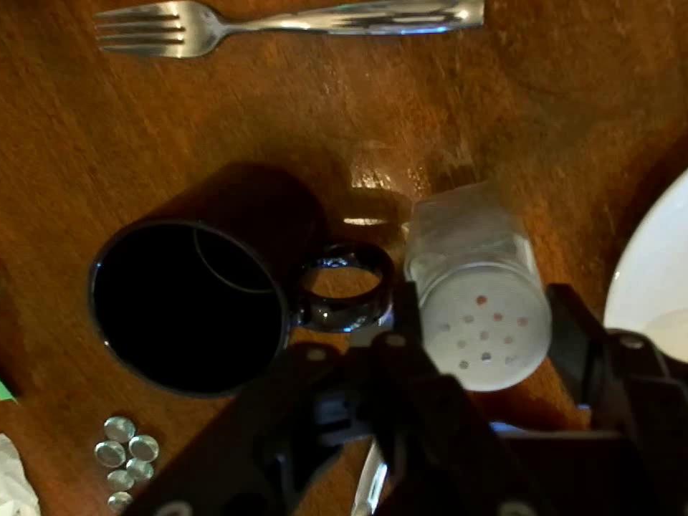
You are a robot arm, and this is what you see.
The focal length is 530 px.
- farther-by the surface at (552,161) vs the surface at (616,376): 0.156 meters.
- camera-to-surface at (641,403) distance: 0.092 meters.
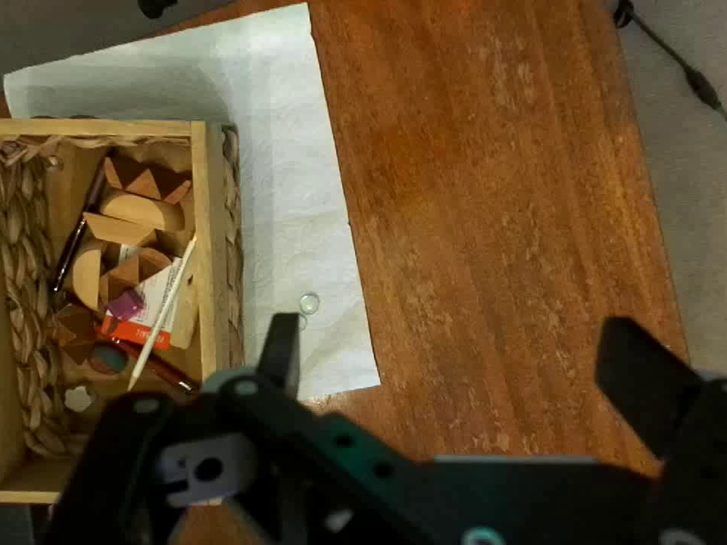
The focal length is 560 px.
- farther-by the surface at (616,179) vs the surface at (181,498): 0.381 meters.
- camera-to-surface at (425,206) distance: 0.500 meters.
